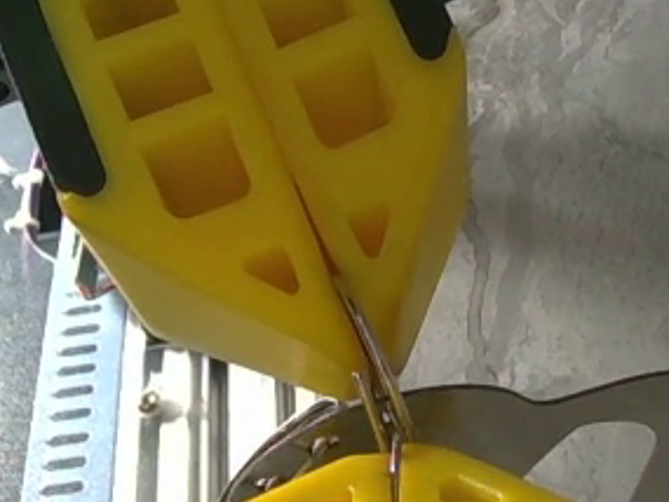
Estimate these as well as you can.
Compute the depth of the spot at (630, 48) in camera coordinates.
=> It's 50.2 cm away.
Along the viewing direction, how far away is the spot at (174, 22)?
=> It's about 10.9 cm away.
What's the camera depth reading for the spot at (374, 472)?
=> 8.8 cm or so.
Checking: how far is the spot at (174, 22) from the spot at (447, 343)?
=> The distance is about 32.0 cm.
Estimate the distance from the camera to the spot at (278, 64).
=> Maybe 10.8 cm.
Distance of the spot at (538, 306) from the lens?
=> That's 41.8 cm.
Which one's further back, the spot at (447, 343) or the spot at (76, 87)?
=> The spot at (447, 343), I'd say.
